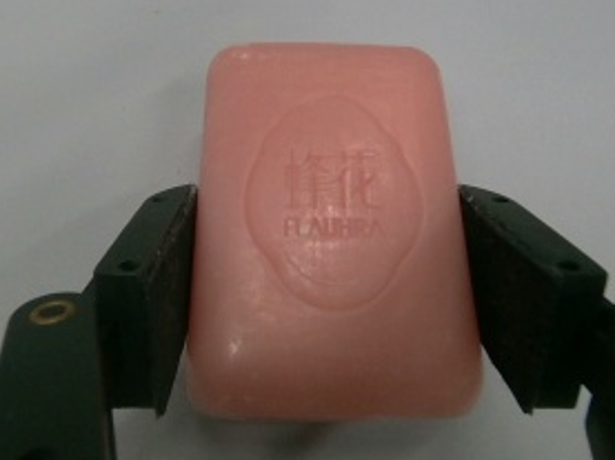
* **the pink soap bar width (real):** 4.5 centimetres
* **the pink soap bar real-world length:** 6.4 centimetres
* **the pink soap bar depth value:** 7.4 centimetres
